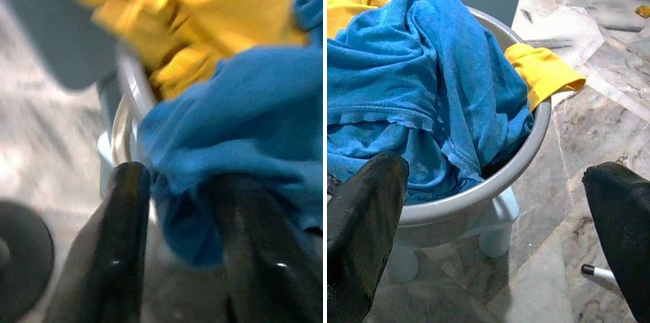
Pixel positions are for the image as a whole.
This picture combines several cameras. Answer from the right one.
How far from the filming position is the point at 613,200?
84 millimetres

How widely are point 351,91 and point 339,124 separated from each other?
1.34 inches

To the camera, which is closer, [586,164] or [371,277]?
[371,277]

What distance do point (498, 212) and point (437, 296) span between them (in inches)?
13.48

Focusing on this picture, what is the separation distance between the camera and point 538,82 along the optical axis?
0.318 m

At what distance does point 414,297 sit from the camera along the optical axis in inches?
28.46

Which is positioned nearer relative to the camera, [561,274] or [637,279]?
[637,279]

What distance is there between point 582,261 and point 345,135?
0.786 meters

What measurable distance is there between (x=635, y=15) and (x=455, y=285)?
1605 mm

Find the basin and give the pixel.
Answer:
(525,157)

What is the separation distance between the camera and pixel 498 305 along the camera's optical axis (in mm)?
744

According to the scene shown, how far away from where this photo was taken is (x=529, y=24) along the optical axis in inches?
52.73

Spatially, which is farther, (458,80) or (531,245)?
(531,245)

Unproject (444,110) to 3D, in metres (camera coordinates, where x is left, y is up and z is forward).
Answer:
(0.041, 0.049, 0.254)

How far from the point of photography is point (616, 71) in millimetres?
1250

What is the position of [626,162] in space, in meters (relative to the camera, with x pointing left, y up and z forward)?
(-0.502, -0.004, 1.016)

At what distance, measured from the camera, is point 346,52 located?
0.706ft

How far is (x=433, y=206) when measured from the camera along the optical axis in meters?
0.223
